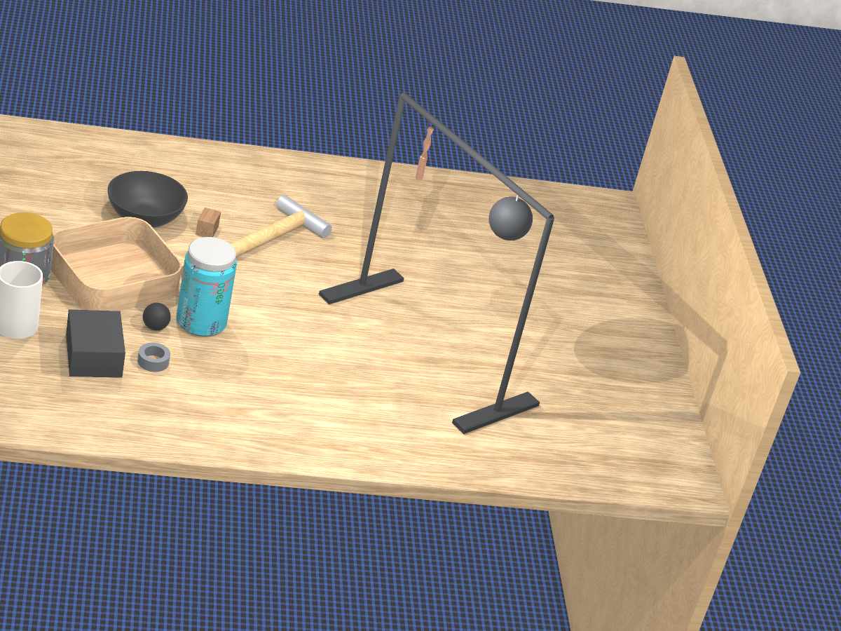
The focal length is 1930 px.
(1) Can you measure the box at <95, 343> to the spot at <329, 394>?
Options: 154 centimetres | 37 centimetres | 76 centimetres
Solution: 37 centimetres
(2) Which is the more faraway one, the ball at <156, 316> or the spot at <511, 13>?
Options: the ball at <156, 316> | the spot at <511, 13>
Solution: the spot at <511, 13>
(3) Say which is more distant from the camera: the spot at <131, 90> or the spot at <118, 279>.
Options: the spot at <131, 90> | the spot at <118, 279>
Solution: the spot at <131, 90>
